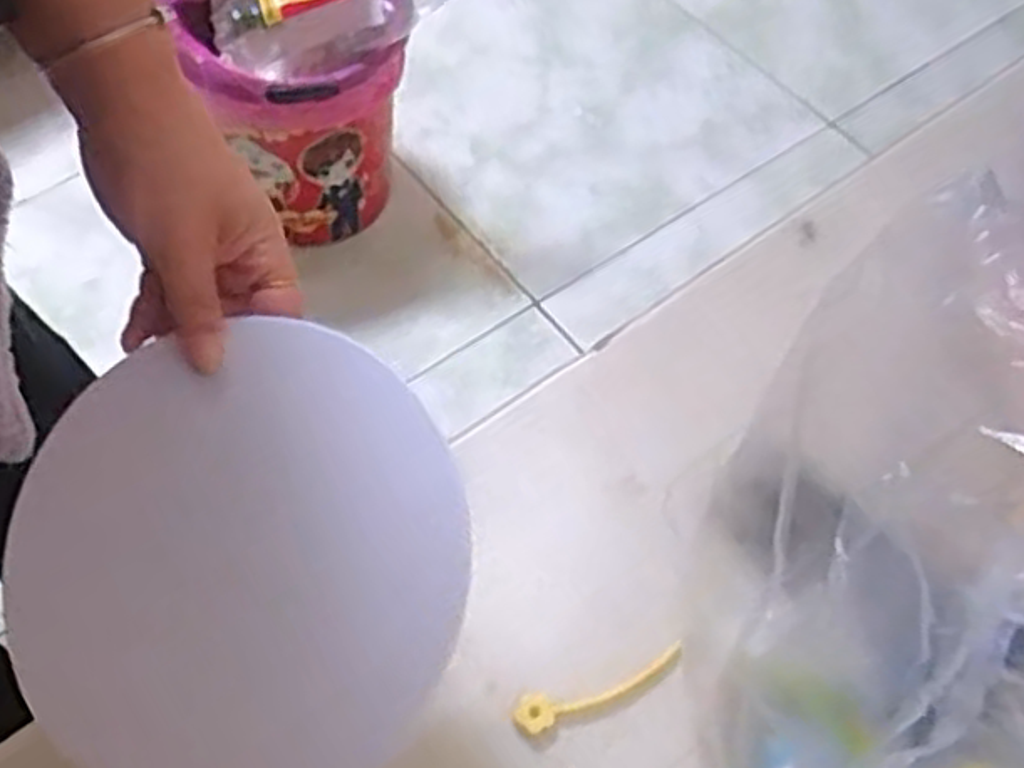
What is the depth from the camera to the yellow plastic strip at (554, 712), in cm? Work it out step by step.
Opposite edges: (511, 721), (677, 665)
Actual size parallel to the image plane ≈ 8.4 cm
Size in the image = √((677 − 511)² + (721 − 665)²) = 175 px
Focal length ≈ 1050 px
Depth = focal length × actual size ÷ size in the image = 1050 × 8.4 ÷ 175 = 50.4 cm
